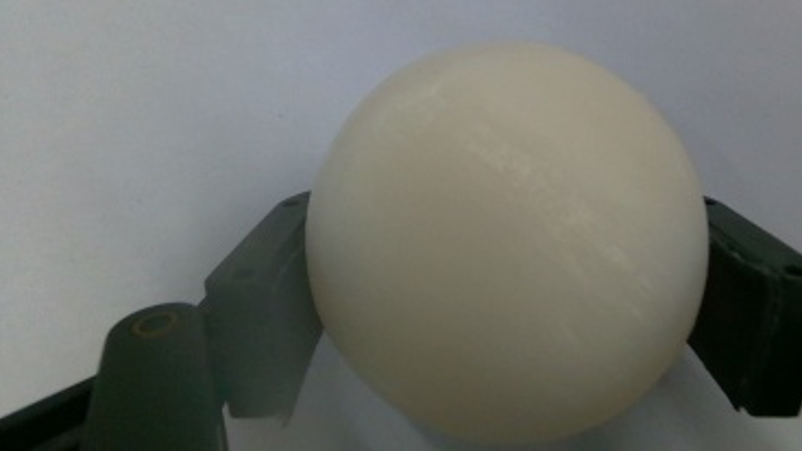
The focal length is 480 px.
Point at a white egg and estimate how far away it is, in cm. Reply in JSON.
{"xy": [506, 229], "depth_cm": 6.3}
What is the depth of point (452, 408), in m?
0.067
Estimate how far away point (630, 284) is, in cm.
6.4
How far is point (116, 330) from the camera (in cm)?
6.2
